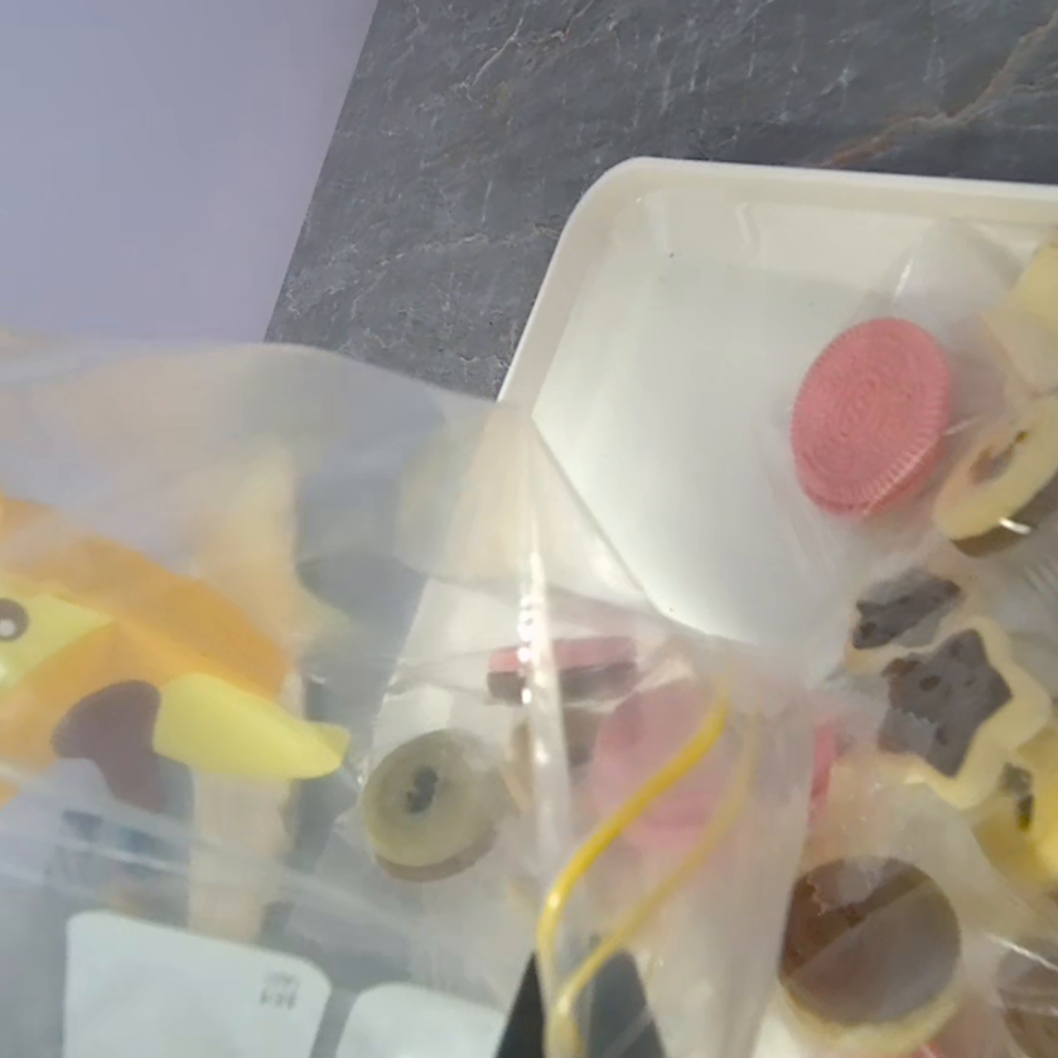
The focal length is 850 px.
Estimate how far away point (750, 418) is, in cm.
24.1
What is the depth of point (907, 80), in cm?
23.4
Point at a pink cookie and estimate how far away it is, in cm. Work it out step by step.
Position in the image: (870, 419)
Edge pixels: (843, 515), (900, 319)
Apparent size = sqrt((900 - 843)**2 + (515 - 319)**2) = 204 px
Real size ~ 4.4 cm
Depth = focal length * real size / apparent size = 850 * 4.4 / 204 = 18.3 cm
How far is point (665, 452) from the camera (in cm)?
26.4
